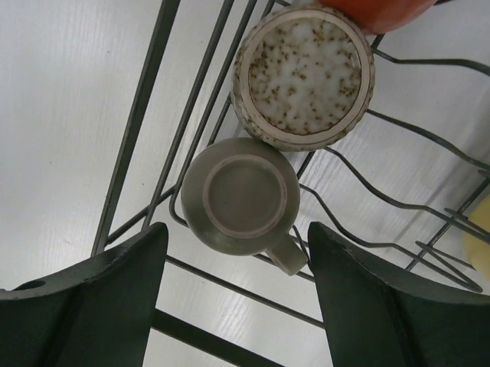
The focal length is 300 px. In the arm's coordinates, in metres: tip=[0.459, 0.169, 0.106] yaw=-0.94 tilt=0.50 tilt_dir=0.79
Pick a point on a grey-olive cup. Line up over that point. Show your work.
Grey-olive cup: at (238, 195)
Spot straight below the gripper: (237, 226)
Error right in the picture ~ 0.000 m
Error up in the picture ~ 0.015 m
Picture right, in the arm's axes = (cos(yaw), sin(yaw)) = (cos(-0.94), sin(-0.94)) = (0.590, -0.808)
Picture up, in the arm's axes = (-sin(yaw), cos(yaw)) = (0.808, 0.590)
Move = error right * picture right + error up * picture up = 0.000 * (0.590, -0.808) + 0.015 * (0.808, 0.590) = (0.012, 0.009) m
New position = tip + move = (0.459, 0.169) + (0.012, 0.009) = (0.471, 0.178) m
Distance to move = sqrt(0.012**2 + 0.009**2) = 0.015 m
Lined up already (within 0.02 m)? 0.015 < 0.02, so yes
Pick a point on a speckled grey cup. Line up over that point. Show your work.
Speckled grey cup: at (303, 73)
Spot straight below the gripper: (237, 226)
Error right in the picture ~ 0.028 m
Error up in the picture ~ 0.071 m
Picture right, in the arm's axes = (cos(yaw), sin(yaw)) = (cos(-0.94), sin(-0.94)) = (0.590, -0.808)
Picture up, in the arm's axes = (-sin(yaw), cos(yaw)) = (0.808, 0.590)
Move = error right * picture right + error up * picture up = 0.028 * (0.590, -0.808) + 0.071 * (0.808, 0.590) = (0.074, 0.019) m
New position = tip + move = (0.459, 0.169) + (0.074, 0.019) = (0.533, 0.188) m
Distance to move = sqrt(0.074**2 + 0.019**2) = 0.076 m
Lined up already (within 0.02 m)? 0.076 >= 0.02, so no
